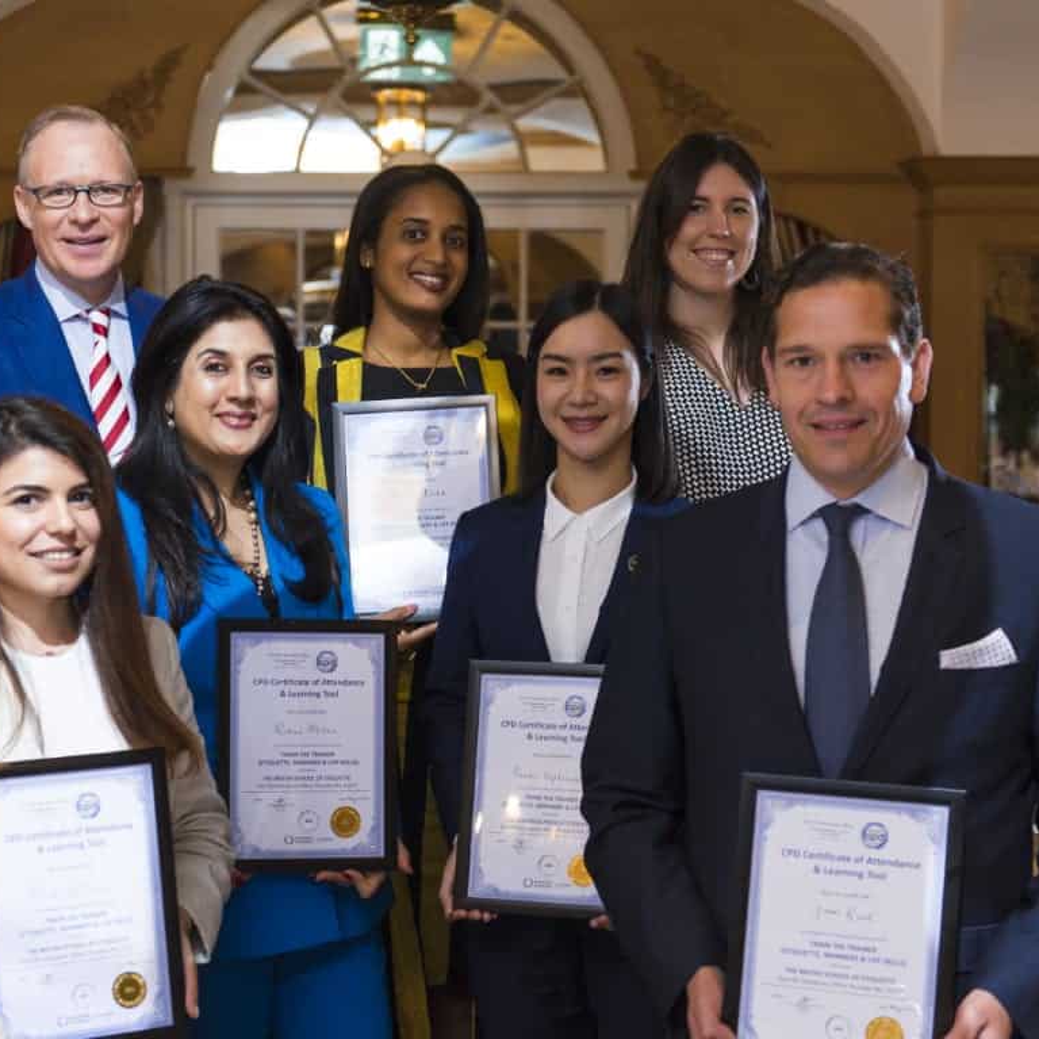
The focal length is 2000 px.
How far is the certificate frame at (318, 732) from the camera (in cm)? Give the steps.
Edges: (309, 620), (309, 873)
Real size ≈ 36.0 cm
Apparent size = 873 - 620 = 253 px
Depth = focal length × real size / apparent size = 2000 × 36.0 / 253 = 284.6 cm
